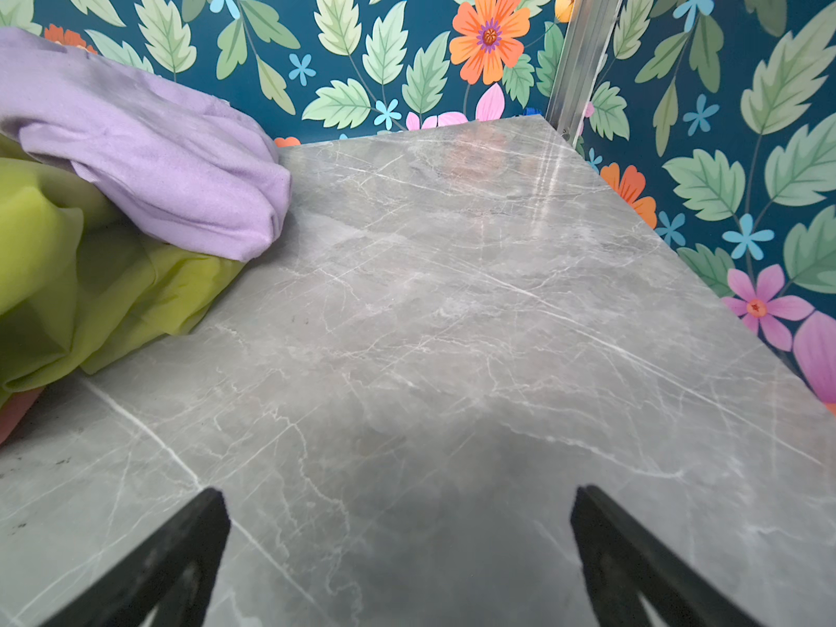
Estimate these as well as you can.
1. Where would the olive-green cloth at column 25, row 286 land, bottom or top, once the image is given a quarter-turn clockwise?
1) bottom 2) top
2) top
2. To centre the olive-green cloth at column 25, row 286 in a zoomed-in view, which direction should the image itself be dragged, left or right?
1) right 2) left
1) right
3. Splitting the photo down the middle, which half would be safe to throw away if the part of the lilac cloth at column 178, row 158 is needed, left or right?
1) right 2) left
1) right
4. If the camera had to dodge the lilac cloth at column 178, row 158, which way should it dodge, left or right?
1) left 2) right
2) right
